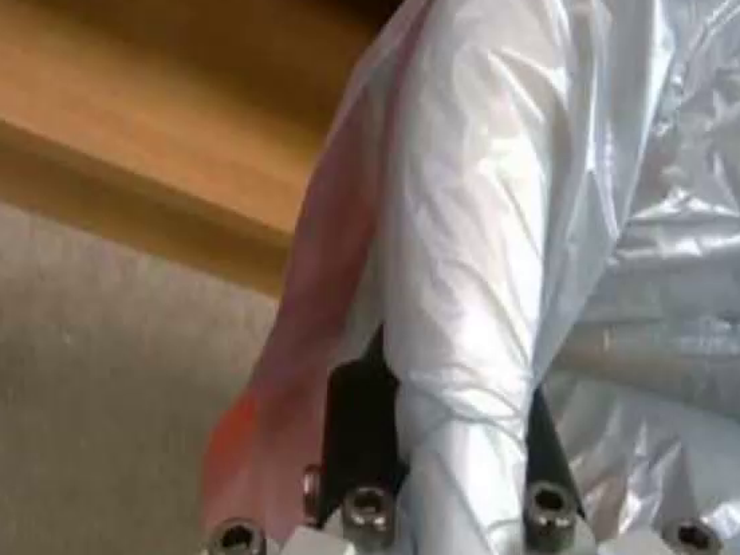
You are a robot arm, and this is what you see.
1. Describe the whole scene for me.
Black gripper fingers with metal bolts at the bottom of the frame are closed around a bunched piece of whitish, translucent plastic. Part of the plastic on the left looks pinkish-red, and shiny silvery material fills the right side. Behind it on the left are a wooden surface or piece of furniture and a grey-beige area that looks like carpet.
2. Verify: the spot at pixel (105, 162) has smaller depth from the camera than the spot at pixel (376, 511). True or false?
false
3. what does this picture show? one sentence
A close-up of a gripper pinching gathered, shiny whitish plastic, with a wooden edge and a grey-beige surface in the background.
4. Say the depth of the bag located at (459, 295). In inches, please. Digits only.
4.2
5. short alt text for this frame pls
Gripper holding shiny translucent plastic
